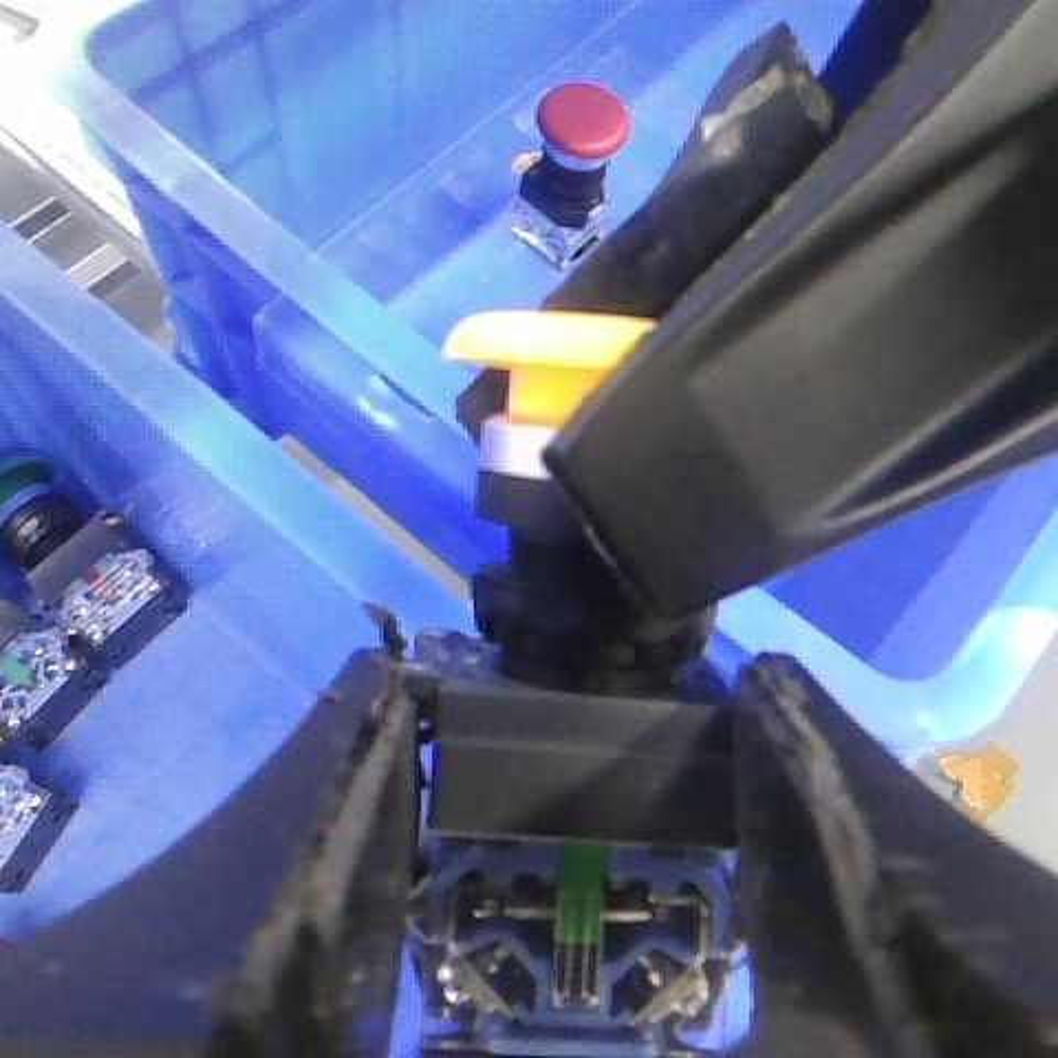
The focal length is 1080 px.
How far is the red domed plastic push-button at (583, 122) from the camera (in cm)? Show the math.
True span ≈ 3.7 cm
Opposite edges: (538, 122), (629, 122)
Span in pixels = 629 − 538 = 91 px
Depth = focal length × true span / span in pixels = 1080 × 3.7 / 91 = 43.9 cm
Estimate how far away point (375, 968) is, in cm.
8.8
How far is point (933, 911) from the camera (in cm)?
6.1
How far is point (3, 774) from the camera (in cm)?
34.6
